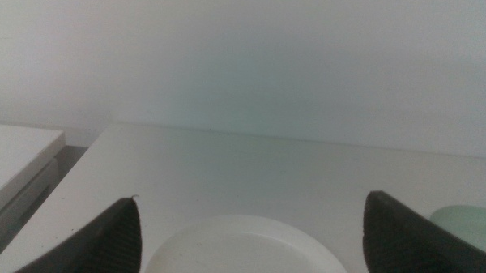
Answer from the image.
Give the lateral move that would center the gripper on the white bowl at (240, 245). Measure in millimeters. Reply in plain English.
The left-right offset of the white bowl at (240, 245) with respect to the end effector is 3mm to the left.

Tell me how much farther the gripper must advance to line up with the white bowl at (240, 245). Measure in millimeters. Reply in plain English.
Moving straight along its axis, the tool tip reaches the level of the white bowl at (240, 245) after 225mm.

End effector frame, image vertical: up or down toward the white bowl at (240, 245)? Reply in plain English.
In the wrist camera frame, the gripper points at the white bowl at (240, 245) by going down.

